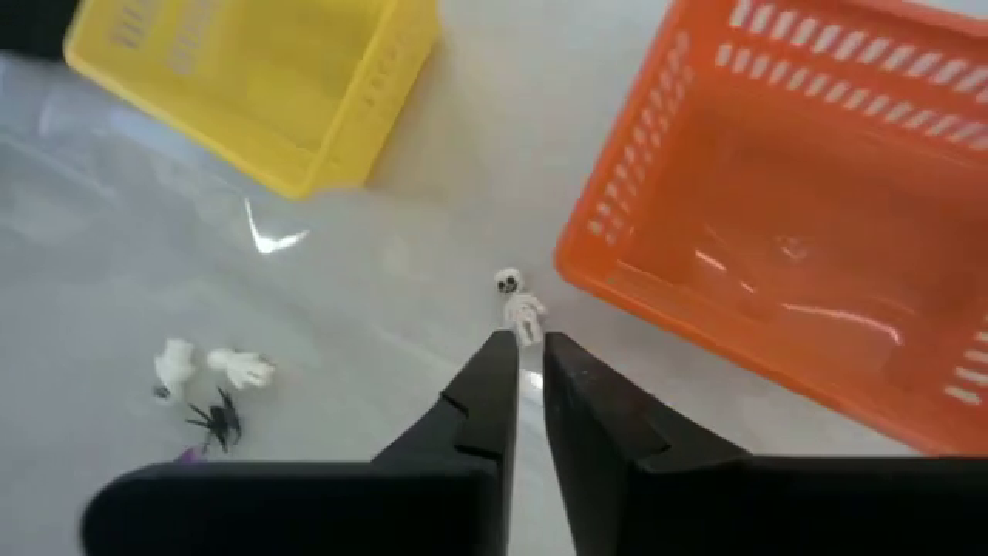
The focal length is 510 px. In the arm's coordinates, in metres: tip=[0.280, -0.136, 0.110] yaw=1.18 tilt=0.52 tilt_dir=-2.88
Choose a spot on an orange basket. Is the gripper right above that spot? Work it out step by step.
Orange basket: pixel (777, 229)
Spot straight below the gripper: (606, 333)
Gap right in the picture ≈ 0.067 m
Gap up in the picture ≈ 0.043 m
Picture right, in the arm's axes = (cos(yaw), sin(yaw)) = (cos(1.18), sin(1.18)) = (0.381, 0.925)
Picture up, in the arm's axes = (-sin(yaw), cos(yaw)) = (-0.925, 0.381)
Move = gap right · picture right + gap up · picture up = 0.067 · (0.381, 0.925) + 0.043 · (-0.925, 0.381) = (-0.014, 0.078) m
Target = tip + move = (0.280, -0.136) + (-0.014, 0.078) = (0.266, -0.058) m
Length of the move = √((-0.014)² + 0.078²) = 0.079 m
Lined up (within 0.02 m)? 0.079 ≥ 0.02, so no
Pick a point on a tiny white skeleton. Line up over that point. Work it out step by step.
Tiny white skeleton: pixel (522, 306)
Spot straight below the gripper: (606, 333)
Gap right in the picture ≈ -0.037 m
Gap up in the picture ≈ 0.012 m
Picture right, in the arm's axes = (cos(yaw), sin(yaw)) = (cos(1.18), sin(1.18)) = (0.381, 0.925)
Picture up, in the arm's axes = (-sin(yaw), cos(yaw)) = (-0.925, 0.381)
Move = gap right · picture right + gap up · picture up = -0.037 · (0.381, 0.925) + 0.012 · (-0.925, 0.381) = (-0.025, -0.030) m
Target = tip + move = (0.280, -0.136) + (-0.025, -0.030) = (0.255, -0.166) m
Length of the move = √((-0.025)² + (-0.030)²) = 0.039 m
Lined up before moving (within 0.02 m)? 0.039 ≥ 0.02, so no
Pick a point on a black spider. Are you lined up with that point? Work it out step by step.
Black spider: pixel (221, 422)
Spot straight below the gripper: (606, 333)
Gap right in the picture ≈ -0.202 m
Gap up in the picture ≈ -0.052 m
Picture right, in the arm's axes = (cos(yaw), sin(yaw)) = (cos(1.18), sin(1.18)) = (0.381, 0.925)
Picture up, in the arm's axes = (-sin(yaw), cos(yaw)) = (-0.925, 0.381)
Move = gap right · picture right + gap up · picture up = -0.202 · (0.381, 0.925) + (-0.052) · (-0.925, 0.381) = (-0.029, -0.207) m
Target = tip + move = (0.280, -0.136) + (-0.029, -0.207) = (0.251, -0.343) m
Length of the move = √((-0.029)² + (-0.207)²) = 0.209 m
Lined up (within 0.02 m)? 0.209 ≥ 0.02, so no
